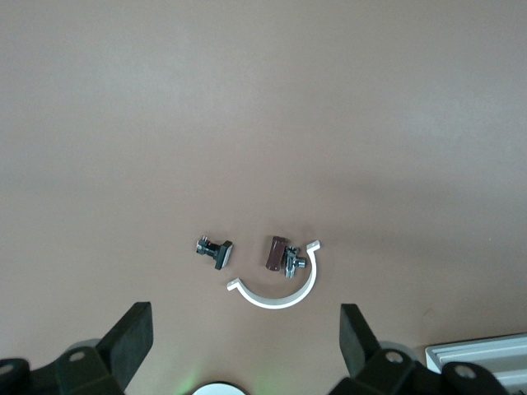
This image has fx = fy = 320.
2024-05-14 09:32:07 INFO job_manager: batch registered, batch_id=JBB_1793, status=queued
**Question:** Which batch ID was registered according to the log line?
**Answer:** The registered batch ID is JBB_1793.

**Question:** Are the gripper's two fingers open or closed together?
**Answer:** The gripper's fingers are open, with a wide gap between them.

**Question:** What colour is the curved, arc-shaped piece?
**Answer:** The curved piece is white.

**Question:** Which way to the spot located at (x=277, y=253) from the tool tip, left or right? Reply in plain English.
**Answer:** Compared with the jaws, the spot located at (x=277, y=253) is off to the right.

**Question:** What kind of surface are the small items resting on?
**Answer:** They are resting on a plain, smooth, greyish-beige surface.

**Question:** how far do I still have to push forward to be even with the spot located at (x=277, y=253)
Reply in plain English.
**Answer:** The gripper's remaining advance to be level with the spot located at (x=277, y=253) is 43.3 cm.

